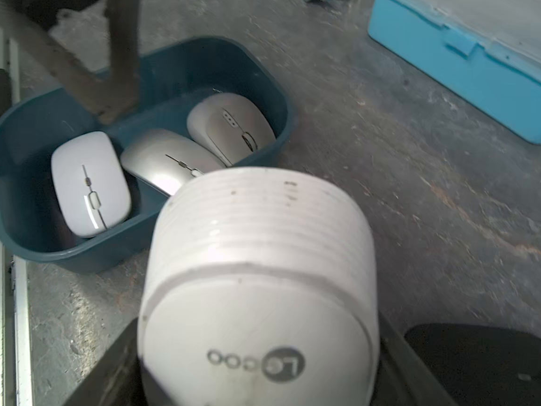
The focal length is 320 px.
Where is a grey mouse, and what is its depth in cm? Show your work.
Pixel: (162, 158)
Endpoints: (158, 188), (186, 137)
Apparent size = √((186 - 158)² + (188 - 137)²) = 58 px
True size ≈ 5.3 cm
Distance = focal length · true size / apparent size = 320 · 5.3 / 58 = 29.2 cm
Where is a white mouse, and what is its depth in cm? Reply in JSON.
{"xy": [87, 173], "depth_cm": 28.3}
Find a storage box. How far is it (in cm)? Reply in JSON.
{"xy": [530, 21], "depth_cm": 29.4}
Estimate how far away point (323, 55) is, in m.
0.427
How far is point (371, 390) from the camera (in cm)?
7.6
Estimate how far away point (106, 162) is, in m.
0.293
